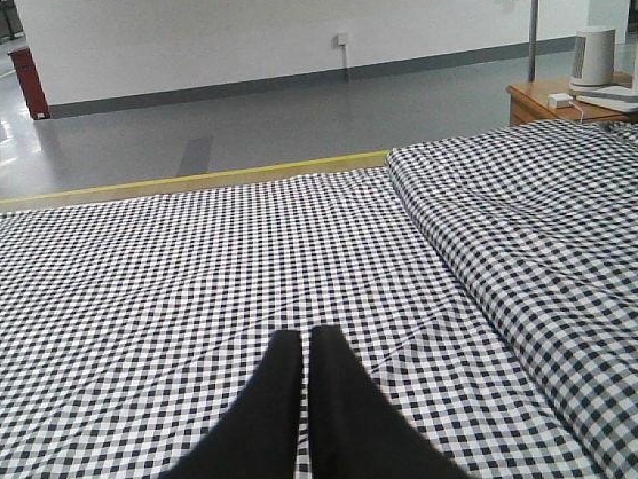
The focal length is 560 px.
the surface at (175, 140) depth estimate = 374.1 centimetres
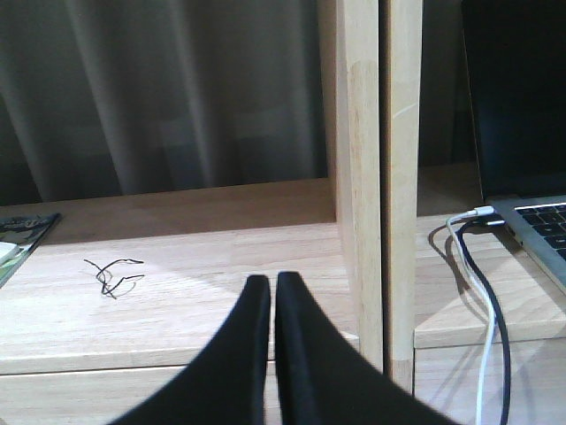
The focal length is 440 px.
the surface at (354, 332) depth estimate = 33.7 centimetres
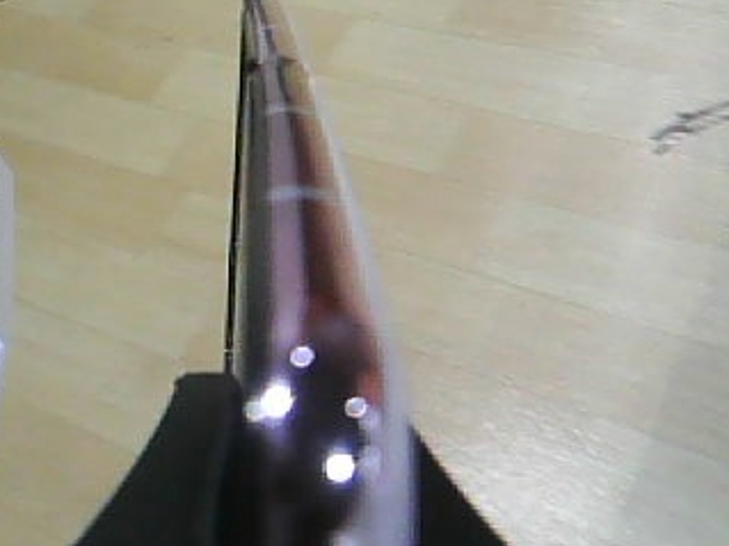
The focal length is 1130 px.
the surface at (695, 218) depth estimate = 138.7 centimetres
